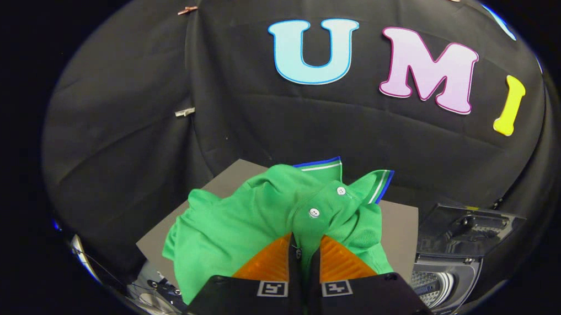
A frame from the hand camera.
pixel column 266, row 53 vs pixel column 247, row 91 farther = pixel column 247, row 91
spatial distance pixel column 247, row 91 to pixel column 444, row 137 = 92.2 centimeters
3D distance between pixel column 338, row 113 and pixel column 384, row 107 = 18.9 centimeters
camera-to-pixel column 444, row 137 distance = 48.6 centimeters
